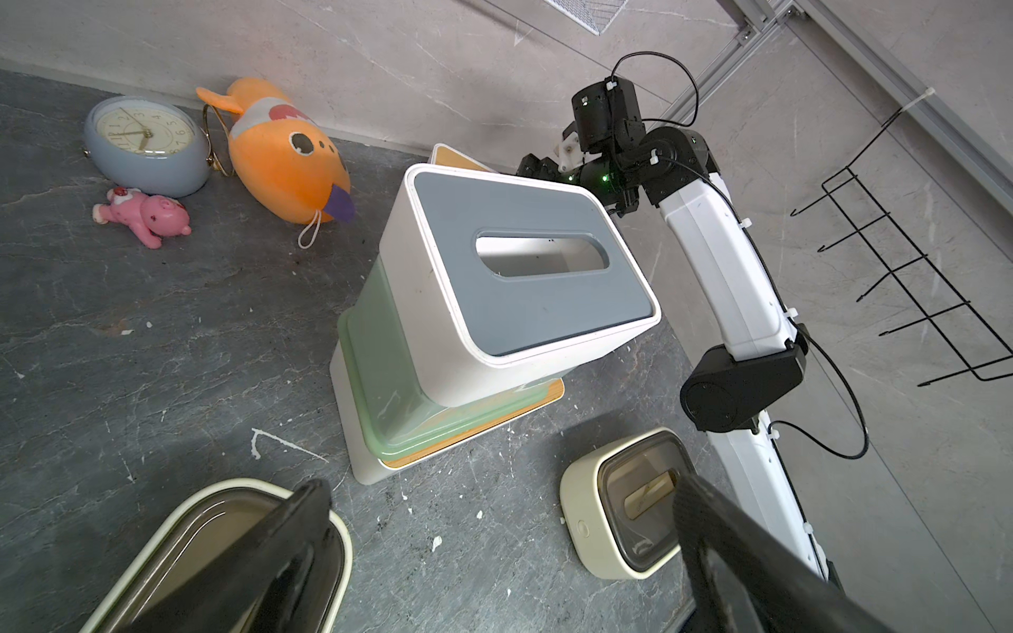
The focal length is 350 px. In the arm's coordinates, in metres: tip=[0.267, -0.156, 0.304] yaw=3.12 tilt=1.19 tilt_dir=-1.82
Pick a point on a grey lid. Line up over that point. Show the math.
Grey lid: at (525, 310)
Where the gripper would land: (346, 560)
Error right in the picture ≈ 0.035 m
Error up in the picture ≈ 0.098 m
Picture right, in the arm's axes = (cos(yaw), sin(yaw)) = (cos(3.12), sin(3.12)) = (-1.000, 0.022)
Picture up, in the arm's axes = (-sin(yaw), cos(yaw)) = (-0.022, -1.000)
Move = error right × picture right + error up × picture up = 0.035 × (-1.000, 0.022) + 0.098 × (-0.022, -1.000) = (-0.037, -0.097) m
New position = tip + move = (0.267, -0.156) + (-0.037, -0.097) = (0.230, -0.253) m
Distance to move = √((-0.037)² + (-0.097)²) = 0.104 m
Lined up before the move (within 0.02 m)? 0.104 ≥ 0.02, so no
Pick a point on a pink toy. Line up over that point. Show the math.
Pink toy: at (156, 216)
Where the gripper would land: (346, 560)
Error right in the picture ≈ -0.223 m
Error up in the picture ≈ 0.237 m
Picture right, in the arm's axes = (cos(yaw), sin(yaw)) = (cos(3.12), sin(3.12)) = (-1.000, 0.022)
Picture up, in the arm's axes = (-sin(yaw), cos(yaw)) = (-0.022, -1.000)
Move = error right × picture right + error up × picture up = -0.223 × (-1.000, 0.022) + 0.237 × (-0.022, -1.000) = (0.218, -0.242) m
New position = tip + move = (0.267, -0.156) + (0.218, -0.242) = (0.485, -0.398) m
Distance to move = √(0.218² + (-0.242)²) = 0.326 m
Lined up before the move (within 0.02 m)? 0.326 ≥ 0.02, so no
